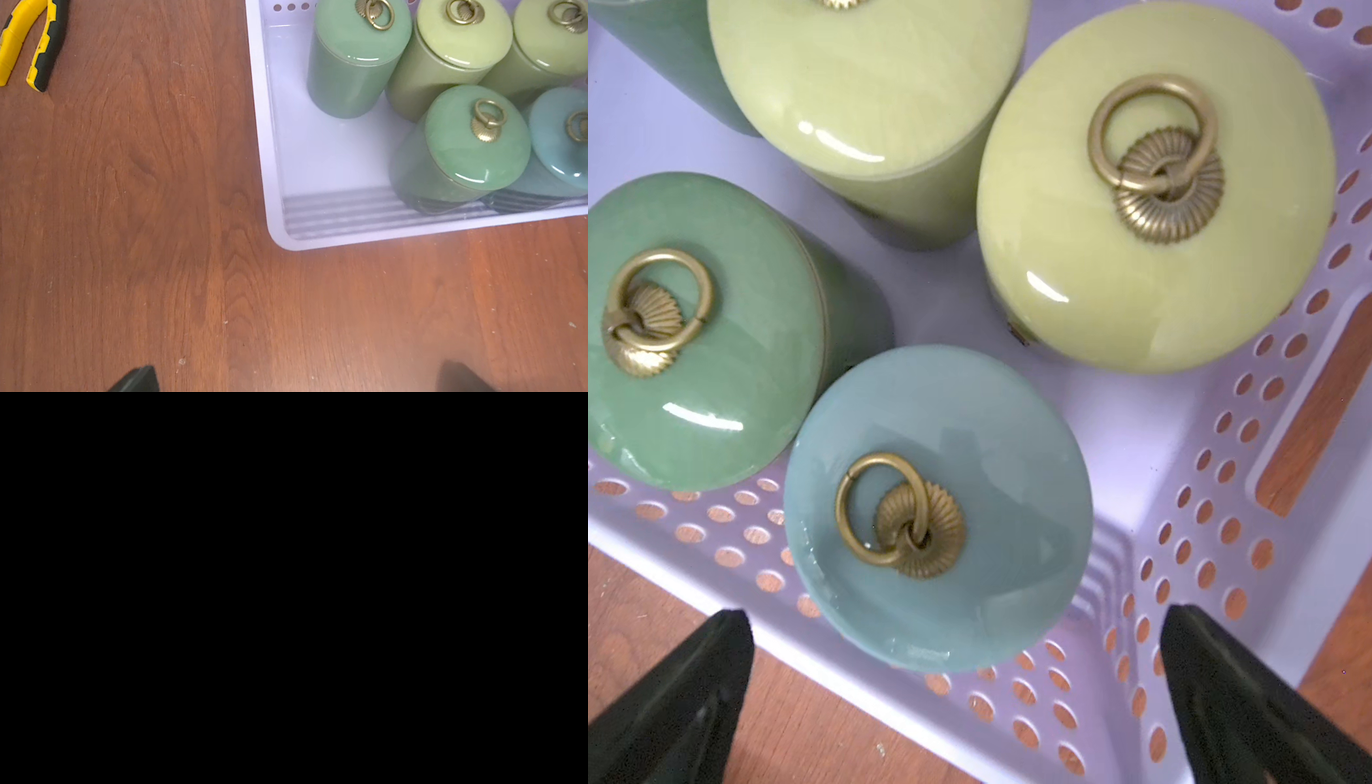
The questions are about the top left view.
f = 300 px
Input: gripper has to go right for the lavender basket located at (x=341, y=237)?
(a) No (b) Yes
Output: (b) Yes
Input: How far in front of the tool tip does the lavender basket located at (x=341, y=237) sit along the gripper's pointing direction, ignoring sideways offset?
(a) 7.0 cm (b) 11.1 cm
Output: (b) 11.1 cm
